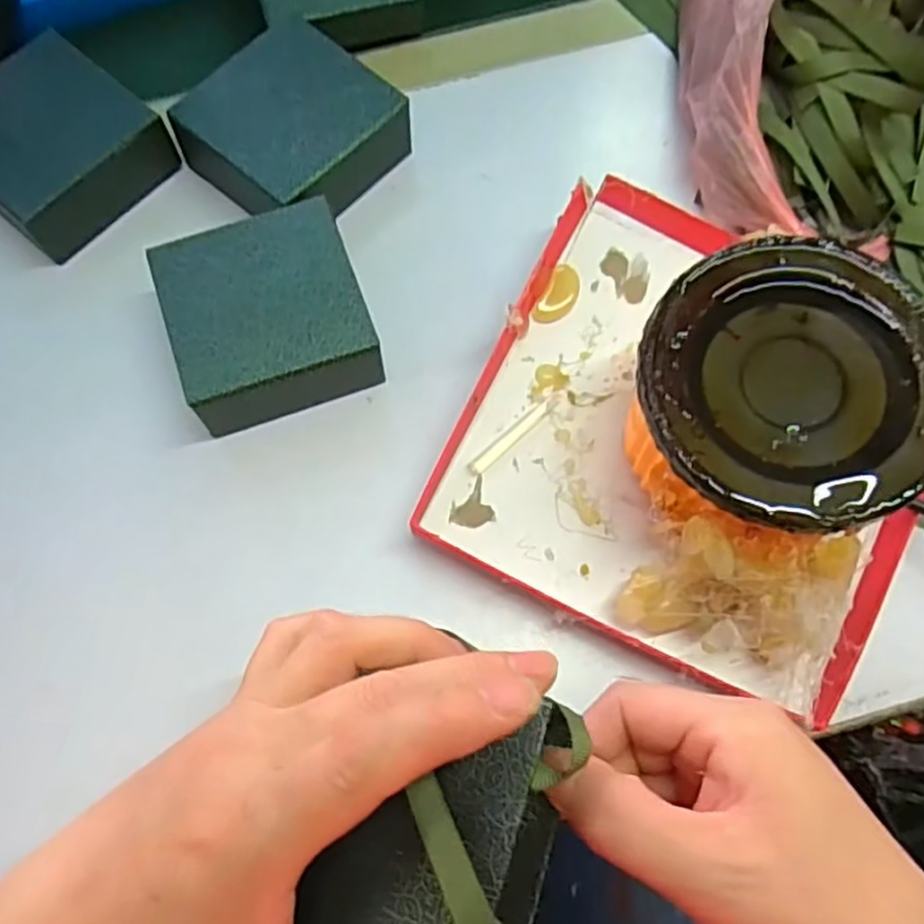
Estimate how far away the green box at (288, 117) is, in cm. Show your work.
Edges: (220, 191), (364, 66)
True size ≈ 10.3 cm
Size in the image = √((364 - 220)² + (191 - 66)²) = 191 px
Focal length ≈ 710 px
Depth = focal length × true size / size in the image = 710 × 10.3 / 191 = 38.3 cm
